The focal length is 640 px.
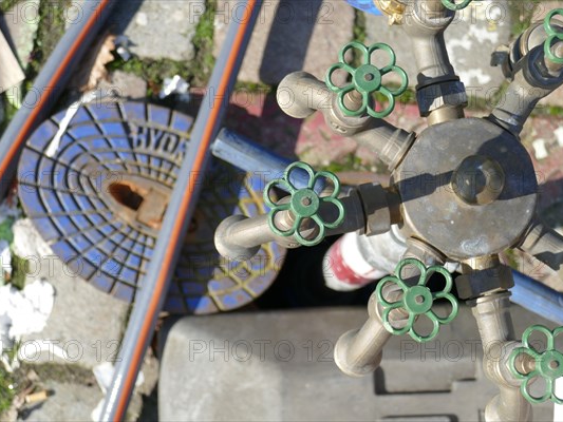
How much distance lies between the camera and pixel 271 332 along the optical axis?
7.39 feet

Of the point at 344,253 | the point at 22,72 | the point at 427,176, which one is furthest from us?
the point at 22,72

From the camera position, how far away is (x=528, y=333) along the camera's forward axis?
1283 millimetres

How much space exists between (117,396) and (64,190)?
78cm

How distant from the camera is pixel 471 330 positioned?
88.1 inches

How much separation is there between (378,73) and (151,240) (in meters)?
1.40

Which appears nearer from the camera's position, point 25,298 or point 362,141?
point 362,141

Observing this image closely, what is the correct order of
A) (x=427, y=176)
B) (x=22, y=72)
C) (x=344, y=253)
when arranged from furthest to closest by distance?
1. (x=22, y=72)
2. (x=344, y=253)
3. (x=427, y=176)

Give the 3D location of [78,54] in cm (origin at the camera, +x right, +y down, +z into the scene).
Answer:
(-78, -60, 247)

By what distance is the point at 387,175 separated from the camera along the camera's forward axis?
2540 mm

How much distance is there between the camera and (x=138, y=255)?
7.88 feet

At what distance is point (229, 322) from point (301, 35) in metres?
1.23

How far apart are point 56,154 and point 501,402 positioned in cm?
175

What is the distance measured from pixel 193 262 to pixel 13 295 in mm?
714

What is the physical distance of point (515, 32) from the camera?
274 centimetres

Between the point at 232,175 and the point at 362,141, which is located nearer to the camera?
the point at 362,141

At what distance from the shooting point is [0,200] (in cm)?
247

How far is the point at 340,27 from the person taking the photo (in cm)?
269

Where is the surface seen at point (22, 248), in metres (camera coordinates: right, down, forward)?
(-1.01, 0.15, 2.49)

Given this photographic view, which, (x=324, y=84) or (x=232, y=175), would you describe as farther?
(x=232, y=175)

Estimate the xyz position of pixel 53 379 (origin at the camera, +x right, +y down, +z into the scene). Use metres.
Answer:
(-0.88, 0.65, 2.48)

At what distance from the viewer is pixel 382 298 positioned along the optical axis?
1260 millimetres

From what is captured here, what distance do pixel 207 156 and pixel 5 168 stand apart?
75 centimetres
